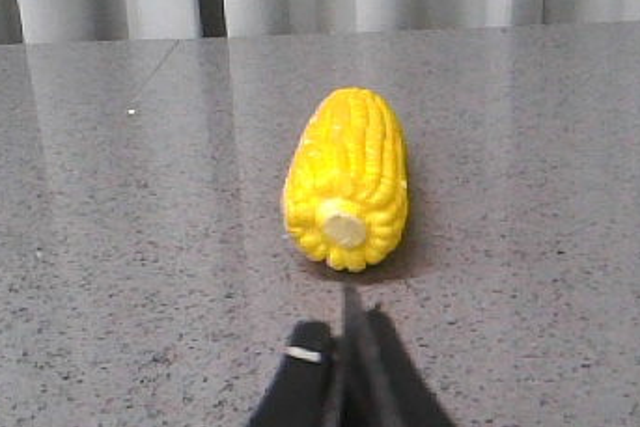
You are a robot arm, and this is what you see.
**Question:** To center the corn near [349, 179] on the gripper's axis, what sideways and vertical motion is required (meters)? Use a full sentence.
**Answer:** It's 0.003 meters right and 0.069 meters down in the gripper's frame.

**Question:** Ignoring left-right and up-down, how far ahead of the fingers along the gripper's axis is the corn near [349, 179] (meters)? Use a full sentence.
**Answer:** The approach depth from the fingertips to the corn near [349, 179] is about 0.228 meters.

